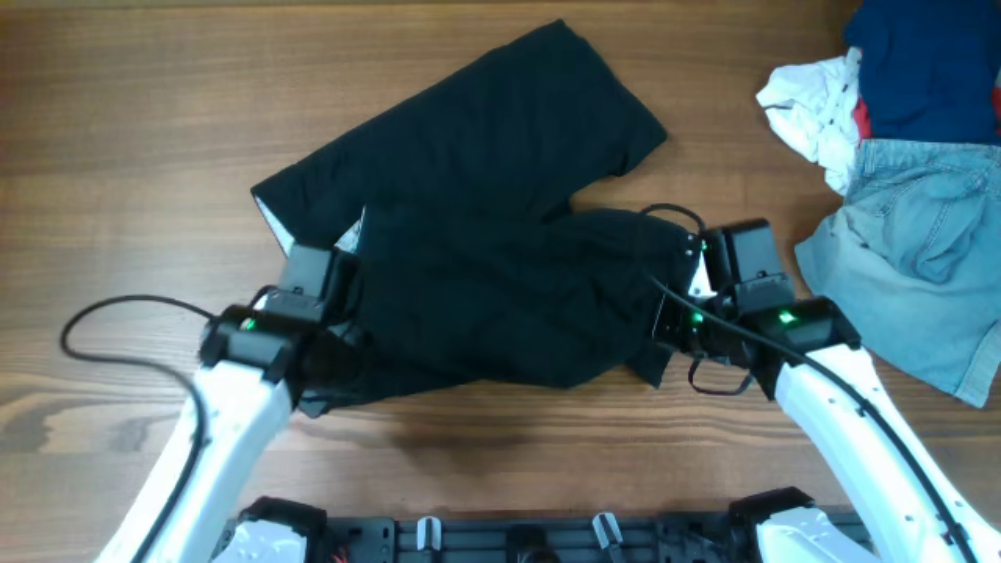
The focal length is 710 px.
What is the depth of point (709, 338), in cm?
67.9
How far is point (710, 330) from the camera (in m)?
0.67
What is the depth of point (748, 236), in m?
0.61
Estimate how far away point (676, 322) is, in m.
0.72
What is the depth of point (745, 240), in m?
0.61
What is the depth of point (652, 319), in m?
0.72
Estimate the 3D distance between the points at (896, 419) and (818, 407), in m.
0.05
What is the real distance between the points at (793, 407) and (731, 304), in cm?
13.3
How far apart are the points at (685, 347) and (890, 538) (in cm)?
29.9
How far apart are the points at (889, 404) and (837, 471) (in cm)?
6.0
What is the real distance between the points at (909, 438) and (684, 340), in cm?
26.2
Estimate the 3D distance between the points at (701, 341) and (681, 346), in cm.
4.1
